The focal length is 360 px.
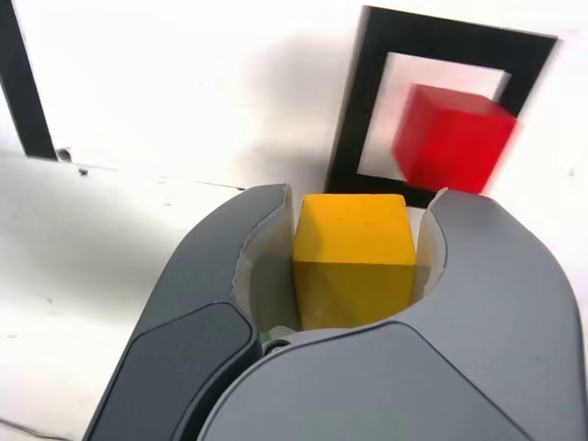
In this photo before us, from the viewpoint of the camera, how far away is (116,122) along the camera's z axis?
0.684ft

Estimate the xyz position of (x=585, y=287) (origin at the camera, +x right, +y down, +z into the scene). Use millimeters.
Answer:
(221, 50, 266)

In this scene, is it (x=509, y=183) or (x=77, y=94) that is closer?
(x=77, y=94)

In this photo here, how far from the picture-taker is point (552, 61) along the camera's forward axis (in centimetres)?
18.0

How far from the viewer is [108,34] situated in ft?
0.59

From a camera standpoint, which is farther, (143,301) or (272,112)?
(143,301)

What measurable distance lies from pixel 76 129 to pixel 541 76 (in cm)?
26.0

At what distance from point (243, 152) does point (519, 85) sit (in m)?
0.16

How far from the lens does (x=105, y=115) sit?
206 mm

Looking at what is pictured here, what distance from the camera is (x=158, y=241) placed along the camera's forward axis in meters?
0.26

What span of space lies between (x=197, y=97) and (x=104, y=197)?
0.324ft

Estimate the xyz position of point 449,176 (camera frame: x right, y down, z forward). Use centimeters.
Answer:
(7.8, -2.2, 17.5)

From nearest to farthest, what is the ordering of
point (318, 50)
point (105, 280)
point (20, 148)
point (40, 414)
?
1. point (318, 50)
2. point (20, 148)
3. point (105, 280)
4. point (40, 414)

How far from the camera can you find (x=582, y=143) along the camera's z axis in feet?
0.67

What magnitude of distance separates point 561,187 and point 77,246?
0.33m

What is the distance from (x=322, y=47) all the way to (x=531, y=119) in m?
0.12

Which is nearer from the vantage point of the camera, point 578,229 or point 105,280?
point 578,229

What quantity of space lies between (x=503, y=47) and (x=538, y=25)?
1.6 cm

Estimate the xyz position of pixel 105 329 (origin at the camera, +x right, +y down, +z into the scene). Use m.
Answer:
(-0.168, 0.098, 0.321)

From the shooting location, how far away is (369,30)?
0.18 meters

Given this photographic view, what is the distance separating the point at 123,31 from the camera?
180 millimetres

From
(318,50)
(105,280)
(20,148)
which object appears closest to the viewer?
(318,50)

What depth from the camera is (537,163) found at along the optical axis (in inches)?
8.38
